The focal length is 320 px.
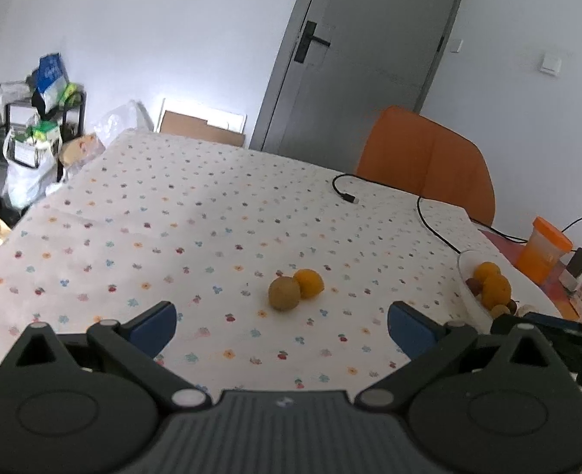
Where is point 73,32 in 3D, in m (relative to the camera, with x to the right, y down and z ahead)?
(-1.165, -1.087, 1.163)

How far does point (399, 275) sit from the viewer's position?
345 mm

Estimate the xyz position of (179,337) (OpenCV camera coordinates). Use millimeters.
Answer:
(-72, 65, 193)

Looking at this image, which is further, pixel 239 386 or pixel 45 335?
pixel 239 386

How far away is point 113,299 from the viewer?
0.196 meters

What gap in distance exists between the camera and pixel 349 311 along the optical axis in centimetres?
27.0

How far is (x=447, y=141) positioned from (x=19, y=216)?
175.9 cm

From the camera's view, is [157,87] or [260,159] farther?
[157,87]

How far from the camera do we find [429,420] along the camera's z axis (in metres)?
0.051

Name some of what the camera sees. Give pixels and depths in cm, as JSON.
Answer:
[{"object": "kiwi", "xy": [283, 293], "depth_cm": 23.7}, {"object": "counter", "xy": [183, 215], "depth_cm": 30.9}]

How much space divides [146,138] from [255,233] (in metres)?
0.269

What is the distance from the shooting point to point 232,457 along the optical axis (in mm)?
44

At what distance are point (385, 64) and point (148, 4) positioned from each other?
1303 mm

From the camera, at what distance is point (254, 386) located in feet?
0.596

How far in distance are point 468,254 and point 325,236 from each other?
19.3 cm

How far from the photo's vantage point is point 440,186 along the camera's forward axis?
0.824 meters

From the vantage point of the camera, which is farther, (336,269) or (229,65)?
(229,65)

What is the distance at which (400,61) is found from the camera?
151.7 cm
